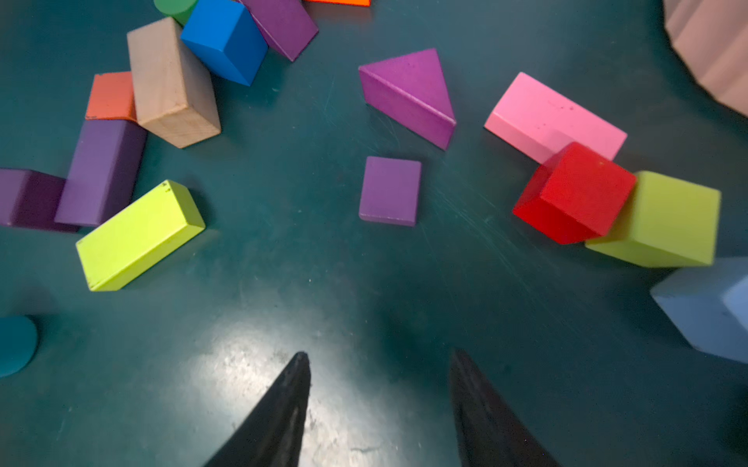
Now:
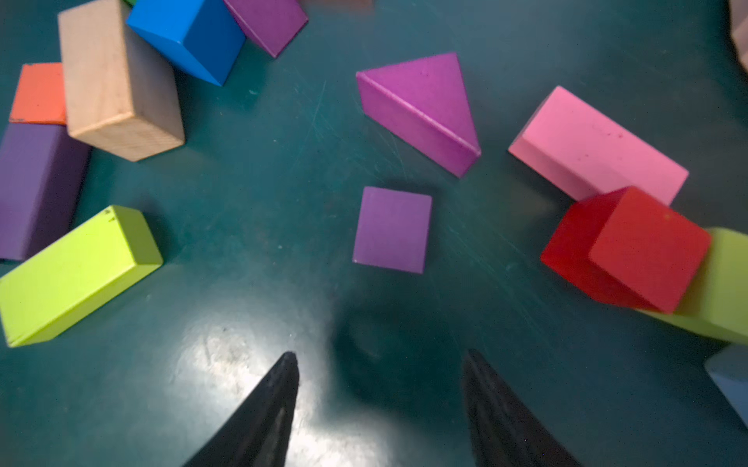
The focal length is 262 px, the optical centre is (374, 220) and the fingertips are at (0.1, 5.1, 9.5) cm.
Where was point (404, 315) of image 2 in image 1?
[402, 260]
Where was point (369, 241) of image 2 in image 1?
[372, 198]
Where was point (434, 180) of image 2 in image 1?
[425, 153]
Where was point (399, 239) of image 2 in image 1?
[395, 195]
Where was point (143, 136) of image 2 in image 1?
[191, 125]
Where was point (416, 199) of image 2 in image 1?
[408, 165]
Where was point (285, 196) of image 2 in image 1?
[303, 171]
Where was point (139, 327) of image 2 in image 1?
[188, 279]
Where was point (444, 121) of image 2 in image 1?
[427, 100]
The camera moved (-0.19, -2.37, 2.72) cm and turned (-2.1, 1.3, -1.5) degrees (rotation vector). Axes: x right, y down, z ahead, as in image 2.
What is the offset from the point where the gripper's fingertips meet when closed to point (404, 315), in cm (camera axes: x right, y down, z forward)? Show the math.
In image 1: (402, 260)
Lens distortion: small
With the camera's turn undone = (402, 260) rotated by (2.1, -1.3, 1.5) degrees = (395, 251)
Parallax in y = 251 - 315 = -64 px
Pixels from centre = 251 - 220 = 31 px
Depth = (focal length * move down - pixels from centre * move ahead) / parallax = (262 * (-2.37) - 31 * 2.72) / (-64) = (-620.94 - 84.32) / (-64) = -705.26 / (-64) = 11.0 cm
Right of the camera: about 1.3 cm
Down from the camera: about 3.7 cm
From the fingertips = (right, down, depth) - fingertips = (1.3, 3.7, 11.0) - (0.1, 5.1, 9.5) = (1.2, -1.4, 1.5) cm
Would the fingertips close on that exact spot? no
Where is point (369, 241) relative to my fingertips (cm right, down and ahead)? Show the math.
In image 1: (372, 198)
Lens distortion: small
With the camera's turn undone = (372, 198) rotated by (2.1, -1.3, 1.5) degrees = (367, 188)
Parallax in y = 188 - 241 = -53 px
Pixels from centre = 188 - 220 = -32 px
Depth = (focal length * move down - pixels from centre * move ahead) / parallax = (262 * (-2.37) - (-32) * 2.72) / (-53) = (-620.94 - (-87.04)) / (-53) = -533.9 / (-53) = 10.1 cm
Right of the camera = (x - centre x) * depth / focal length = (369 - 374) * 10.1 / 262 = -0.2 cm
Down from the camera = (y - centre y) * depth / focal length = (241 - 220) * 10.1 / 262 = 0.8 cm
From the fingertips = (right, down, depth) - fingertips = (-0.2, 0.8, 10.1) - (0.1, 5.1, 9.5) = (-0.3, -4.3, 0.6) cm
Would the fingertips close on that exact spot? no
